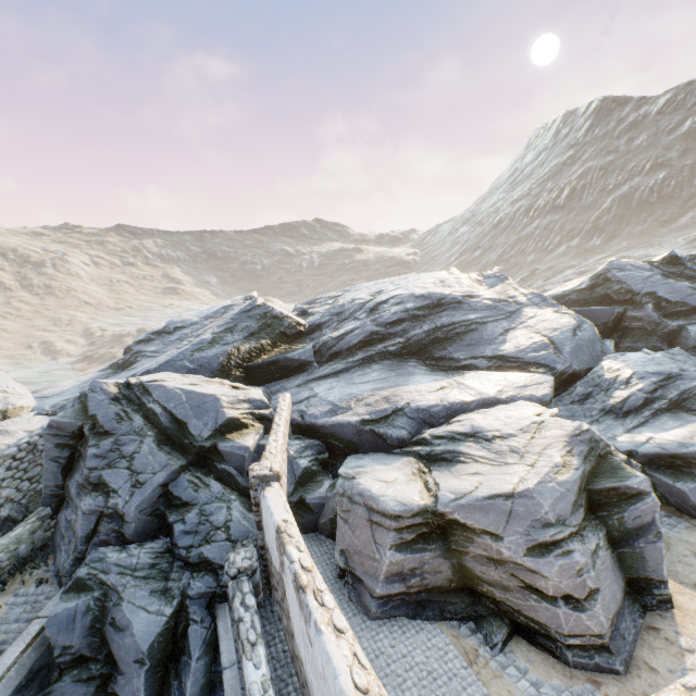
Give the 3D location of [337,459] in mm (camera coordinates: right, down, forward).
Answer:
(-363, 3911, 12211)

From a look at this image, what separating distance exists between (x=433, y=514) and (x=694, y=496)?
8018mm

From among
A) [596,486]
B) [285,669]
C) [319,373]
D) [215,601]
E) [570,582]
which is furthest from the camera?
[319,373]

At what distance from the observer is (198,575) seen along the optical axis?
28.1ft

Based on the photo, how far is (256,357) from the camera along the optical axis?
16.9 metres

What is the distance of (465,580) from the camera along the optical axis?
25.2 ft

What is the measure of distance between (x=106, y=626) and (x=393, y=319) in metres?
14.5

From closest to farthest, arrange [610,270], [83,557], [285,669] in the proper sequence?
[285,669] < [83,557] < [610,270]

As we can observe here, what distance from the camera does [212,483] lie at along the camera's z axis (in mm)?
10000

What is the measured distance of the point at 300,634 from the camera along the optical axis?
18.7ft

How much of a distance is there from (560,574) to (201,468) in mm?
9187

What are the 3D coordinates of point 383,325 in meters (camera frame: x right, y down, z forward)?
(1.75, -1.10, 17.20)

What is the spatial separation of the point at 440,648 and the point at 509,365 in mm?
10167

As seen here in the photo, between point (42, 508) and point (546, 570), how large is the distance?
1435 centimetres

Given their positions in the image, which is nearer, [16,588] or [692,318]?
[16,588]

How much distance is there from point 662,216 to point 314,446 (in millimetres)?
84432

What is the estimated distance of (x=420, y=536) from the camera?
310 inches

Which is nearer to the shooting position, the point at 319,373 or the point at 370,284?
the point at 319,373

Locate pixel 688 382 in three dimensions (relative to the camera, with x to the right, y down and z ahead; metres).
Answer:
(12.42, 1.25, 12.68)

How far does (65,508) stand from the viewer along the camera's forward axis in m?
10.9

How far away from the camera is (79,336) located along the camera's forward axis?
7919 cm

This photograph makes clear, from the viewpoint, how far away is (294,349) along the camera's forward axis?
17.3 meters

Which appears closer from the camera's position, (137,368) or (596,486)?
(596,486)
